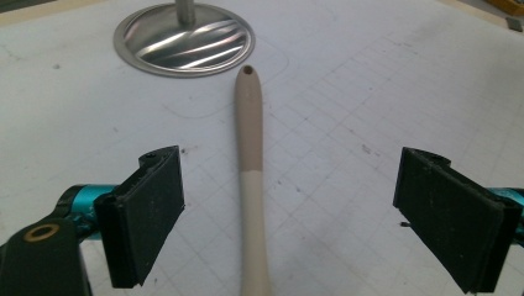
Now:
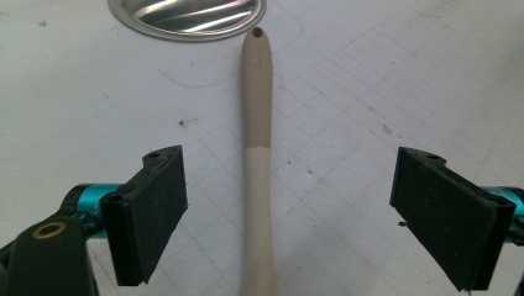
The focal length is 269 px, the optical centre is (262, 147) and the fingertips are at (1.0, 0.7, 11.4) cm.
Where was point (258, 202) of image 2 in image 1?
[253, 218]
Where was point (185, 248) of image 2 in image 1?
[191, 262]
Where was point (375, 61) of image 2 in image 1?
[353, 87]
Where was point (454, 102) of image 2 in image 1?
[425, 122]
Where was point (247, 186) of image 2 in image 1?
[243, 205]
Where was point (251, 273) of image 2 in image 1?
[248, 280]
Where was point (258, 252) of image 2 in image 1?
[254, 261]
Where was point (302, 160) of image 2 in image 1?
[291, 180]
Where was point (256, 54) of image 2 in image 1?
[247, 90]
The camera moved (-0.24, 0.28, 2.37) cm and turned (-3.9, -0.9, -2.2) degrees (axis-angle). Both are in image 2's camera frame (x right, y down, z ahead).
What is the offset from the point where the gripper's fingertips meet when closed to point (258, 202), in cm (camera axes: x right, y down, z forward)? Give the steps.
In image 1: (253, 218)
Lens distortion: small
Without the rotation = (253, 218) rotated by (3.9, 0.9, 2.2) degrees = (255, 198)
Disparity in y = 198 − 202 = -4 px, too small to triangulate
Depth ≈ 15.4 cm
Right of the camera = (x − centre x) × depth ÷ focal length = (258 − 262) × 15.4 ÷ 269 = -0.2 cm
Down from the camera = (y − centre y) × depth ÷ focal length = (202 − 147) × 15.4 ÷ 269 = 3.1 cm
Offset = (right, down, depth) − fingertips = (-0.2, 3.1, 15.4) − (1.0, 0.7, 11.4) = (-1.2, 2.4, 4.0) cm
Between the fingers? no
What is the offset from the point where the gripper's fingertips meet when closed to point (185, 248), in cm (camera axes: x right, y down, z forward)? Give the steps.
In image 1: (191, 262)
Lens distortion: small
Without the rotation = (191, 262) rotated by (3.9, 0.9, 2.2) degrees = (193, 238)
Disparity in y = 238 − 248 = -10 px
Pixels from centre = 238 − 147 = 91 px
Depth = (focal length × move down − pixels from centre × move ahead) ÷ disparity = (269 × 0.28 − 91 × 2.37) ÷ (-10) = (75.32 − 215.67) ÷ (-10) = -140.35 ÷ (-10) = 14.0 cm
Right of the camera = (x − centre x) × depth ÷ focal length = (185 − 262) × 14.0 ÷ 269 = -4.0 cm
Down from the camera = (y − centre y) × depth ÷ focal length = (248 − 147) × 14.0 ÷ 269 = 5.3 cm
Offset = (right, down, depth) − fingertips = (-4.0, 5.3, 14.0) − (1.0, 0.7, 11.4) = (-5.0, 4.6, 2.6) cm
Between the fingers? no
